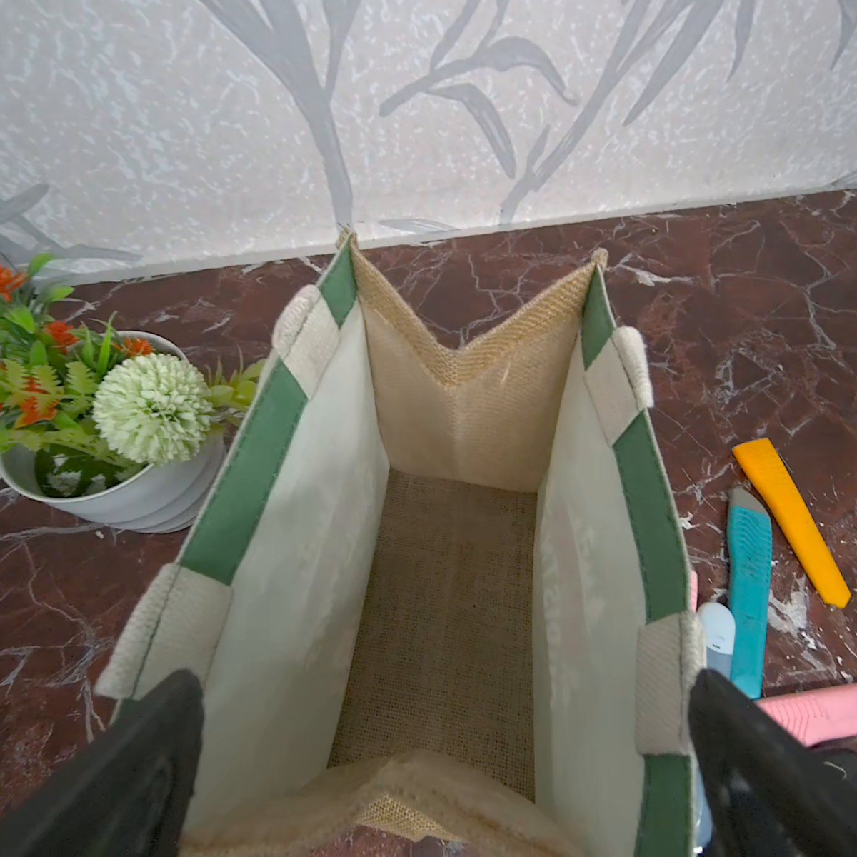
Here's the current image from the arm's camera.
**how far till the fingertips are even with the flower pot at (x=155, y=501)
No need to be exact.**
0.22 m

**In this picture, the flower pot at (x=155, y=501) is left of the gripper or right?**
left

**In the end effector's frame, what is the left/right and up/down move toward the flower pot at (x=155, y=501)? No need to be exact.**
0.21 m left / 0.11 m down

